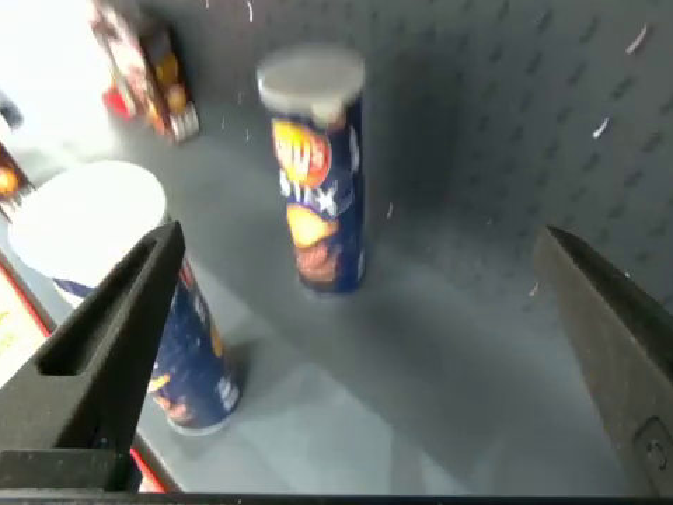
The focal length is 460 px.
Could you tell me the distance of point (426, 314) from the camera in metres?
0.417

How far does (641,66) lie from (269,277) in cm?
33.9

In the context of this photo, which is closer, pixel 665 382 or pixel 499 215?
pixel 665 382

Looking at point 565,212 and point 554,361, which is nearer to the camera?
point 565,212

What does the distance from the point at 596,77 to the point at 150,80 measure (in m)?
0.500

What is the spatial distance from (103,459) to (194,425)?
0.313m

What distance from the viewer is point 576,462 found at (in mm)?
325

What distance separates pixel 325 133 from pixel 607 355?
22.1 centimetres

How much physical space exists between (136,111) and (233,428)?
0.492 metres

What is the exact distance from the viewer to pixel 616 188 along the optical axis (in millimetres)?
290

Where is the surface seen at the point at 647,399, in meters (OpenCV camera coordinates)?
(0.053, 0.025, 0.078)

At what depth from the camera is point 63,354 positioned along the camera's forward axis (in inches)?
3.06

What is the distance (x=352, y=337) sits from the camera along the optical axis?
0.409 meters

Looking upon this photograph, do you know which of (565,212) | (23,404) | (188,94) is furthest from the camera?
(188,94)

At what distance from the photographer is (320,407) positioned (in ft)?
1.205

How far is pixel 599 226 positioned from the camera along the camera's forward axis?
312mm

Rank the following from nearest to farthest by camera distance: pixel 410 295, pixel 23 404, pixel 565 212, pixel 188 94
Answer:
pixel 23 404, pixel 565 212, pixel 410 295, pixel 188 94

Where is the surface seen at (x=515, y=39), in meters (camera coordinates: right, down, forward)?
(0.109, -0.130, 0.280)

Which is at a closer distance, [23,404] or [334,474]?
[23,404]

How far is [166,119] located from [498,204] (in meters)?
0.455

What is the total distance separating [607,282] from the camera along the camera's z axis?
0.096 metres

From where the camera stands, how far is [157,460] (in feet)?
1.144

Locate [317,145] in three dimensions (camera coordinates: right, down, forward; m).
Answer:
(-0.012, -0.067, 0.287)
